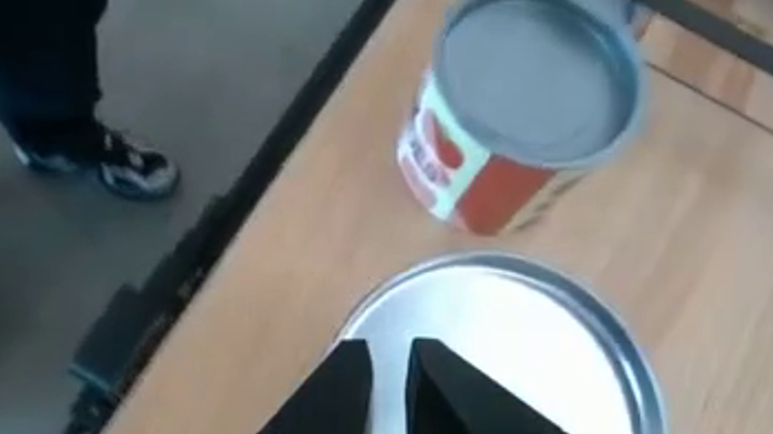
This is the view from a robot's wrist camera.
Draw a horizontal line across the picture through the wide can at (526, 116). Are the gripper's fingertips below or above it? The gripper's fingertips appear below the wide can at (526, 116) in the picture.
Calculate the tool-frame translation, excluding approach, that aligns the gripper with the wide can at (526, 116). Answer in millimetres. To center the wide can at (526, 116) on the tool axis, the gripper moves 48 millimetres right and 20 millimetres up.
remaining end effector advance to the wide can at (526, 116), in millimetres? The forward offset of the wide can at (526, 116) from the gripper's fingertips along the approach axis is 109 millimetres.
